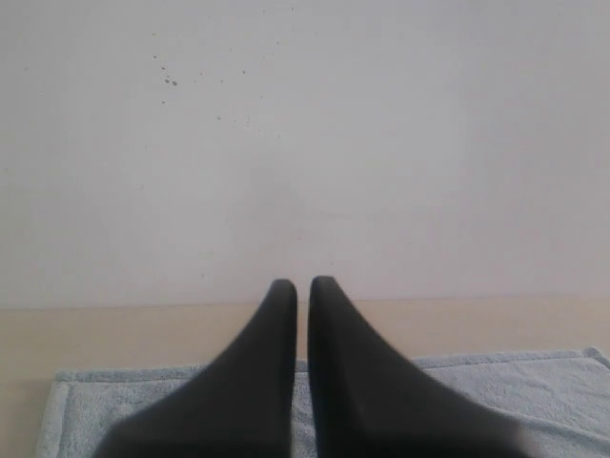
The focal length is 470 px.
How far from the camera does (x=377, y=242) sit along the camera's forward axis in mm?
746

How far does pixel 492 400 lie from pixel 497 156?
37.0 centimetres

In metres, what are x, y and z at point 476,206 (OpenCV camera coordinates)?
(0.282, -0.002, 0.769)

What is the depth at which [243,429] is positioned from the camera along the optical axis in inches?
2.12

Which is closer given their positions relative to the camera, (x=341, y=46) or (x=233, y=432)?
(x=233, y=432)

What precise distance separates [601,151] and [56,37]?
32.69 inches

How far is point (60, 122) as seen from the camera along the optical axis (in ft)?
1.806

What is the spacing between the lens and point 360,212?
71.5 cm

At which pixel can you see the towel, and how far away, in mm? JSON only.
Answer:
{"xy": [534, 391], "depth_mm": 585}

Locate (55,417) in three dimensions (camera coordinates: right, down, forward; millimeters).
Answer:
(-224, 189, 429)

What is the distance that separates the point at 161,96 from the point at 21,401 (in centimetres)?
35.4

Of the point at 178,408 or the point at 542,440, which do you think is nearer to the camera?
the point at 178,408

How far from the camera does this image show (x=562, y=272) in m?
0.880

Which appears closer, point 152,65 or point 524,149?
point 152,65

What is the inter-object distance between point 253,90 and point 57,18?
226 mm

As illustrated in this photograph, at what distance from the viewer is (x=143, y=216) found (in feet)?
2.029

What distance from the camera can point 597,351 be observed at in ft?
2.313

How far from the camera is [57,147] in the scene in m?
0.559
